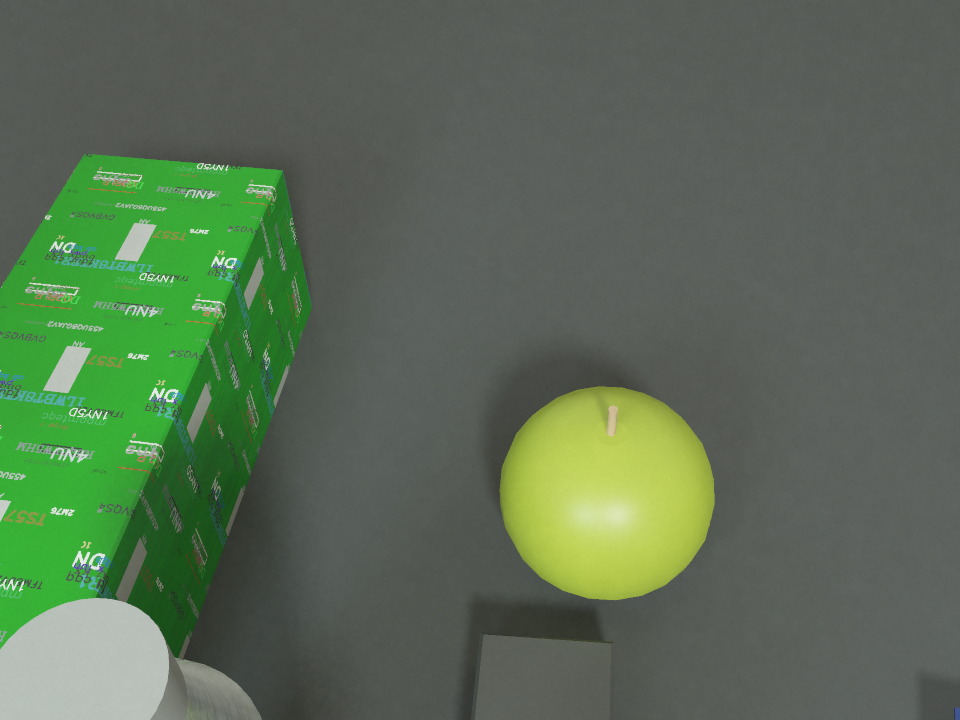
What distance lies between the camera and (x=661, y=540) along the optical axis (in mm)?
299

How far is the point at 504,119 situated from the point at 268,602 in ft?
0.807

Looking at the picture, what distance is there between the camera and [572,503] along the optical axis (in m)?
0.297

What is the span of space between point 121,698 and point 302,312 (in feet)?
0.785

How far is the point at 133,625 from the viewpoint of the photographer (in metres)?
0.186

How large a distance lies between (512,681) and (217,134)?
29.3 cm

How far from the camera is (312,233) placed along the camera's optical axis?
445mm

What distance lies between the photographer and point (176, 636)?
0.319 metres

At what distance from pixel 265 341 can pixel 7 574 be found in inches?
4.82

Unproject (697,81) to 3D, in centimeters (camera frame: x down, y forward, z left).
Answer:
(-12.5, 50.3, -9.8)

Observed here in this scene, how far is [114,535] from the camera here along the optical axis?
10.88 inches

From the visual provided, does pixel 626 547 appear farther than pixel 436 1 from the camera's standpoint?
No

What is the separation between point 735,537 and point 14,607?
0.677 ft

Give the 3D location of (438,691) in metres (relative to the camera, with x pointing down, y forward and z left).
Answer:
(0.094, 0.317, 0.012)

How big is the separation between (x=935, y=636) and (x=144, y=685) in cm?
23.6

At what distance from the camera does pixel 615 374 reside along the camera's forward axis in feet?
1.285

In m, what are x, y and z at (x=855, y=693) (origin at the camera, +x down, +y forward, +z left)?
(0.093, 0.312, -0.105)

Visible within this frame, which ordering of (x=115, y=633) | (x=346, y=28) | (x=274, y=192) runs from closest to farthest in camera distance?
(x=115, y=633) < (x=274, y=192) < (x=346, y=28)

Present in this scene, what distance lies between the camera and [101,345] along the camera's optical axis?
0.318 meters

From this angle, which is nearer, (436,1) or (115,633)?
(115,633)

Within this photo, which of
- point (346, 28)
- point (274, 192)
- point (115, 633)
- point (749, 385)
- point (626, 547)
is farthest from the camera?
point (346, 28)

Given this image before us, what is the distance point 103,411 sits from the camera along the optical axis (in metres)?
0.302

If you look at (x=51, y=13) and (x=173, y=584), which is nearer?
(x=173, y=584)
